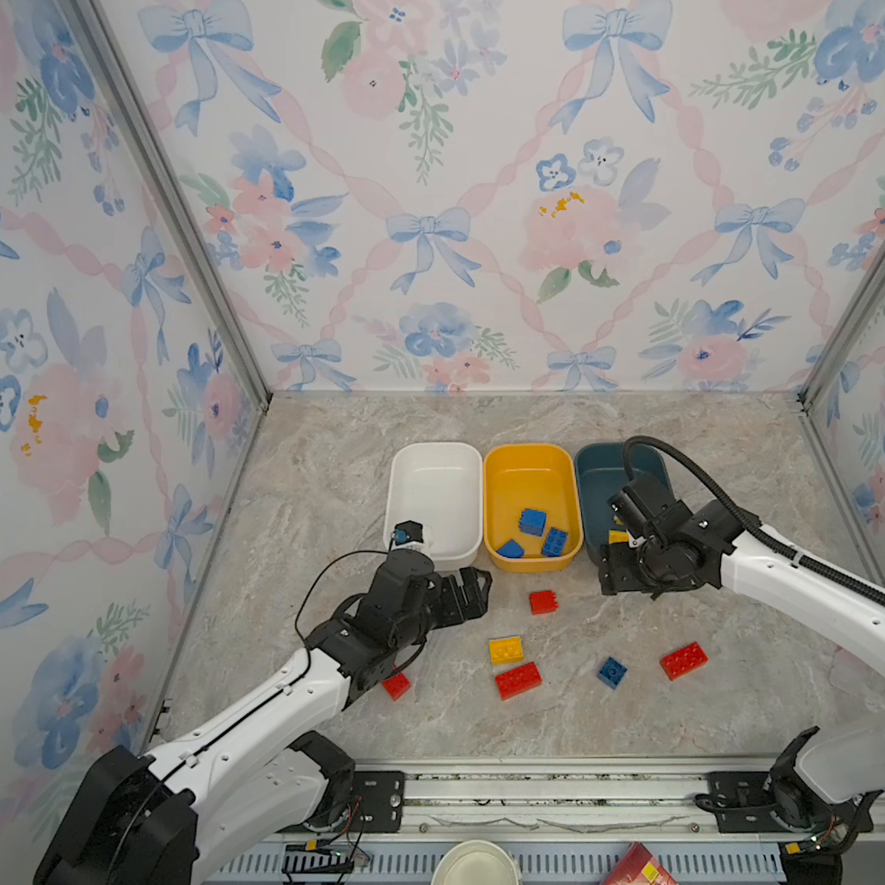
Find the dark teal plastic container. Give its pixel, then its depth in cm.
(604, 469), 109.4 cm
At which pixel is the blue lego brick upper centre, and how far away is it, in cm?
(556, 540), 98.6 cm
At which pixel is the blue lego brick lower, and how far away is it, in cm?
(533, 522), 101.2 cm
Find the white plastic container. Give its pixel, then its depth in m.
(439, 484), 1.093 m
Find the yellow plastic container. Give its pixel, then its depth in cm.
(545, 478), 108.1 cm
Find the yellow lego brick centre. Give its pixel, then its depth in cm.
(508, 651), 88.4 cm
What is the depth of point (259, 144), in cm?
87.0
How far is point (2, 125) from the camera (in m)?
0.62
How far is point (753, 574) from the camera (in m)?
0.55
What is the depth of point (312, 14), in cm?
74.9
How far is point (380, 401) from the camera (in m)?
1.22
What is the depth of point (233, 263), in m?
1.03
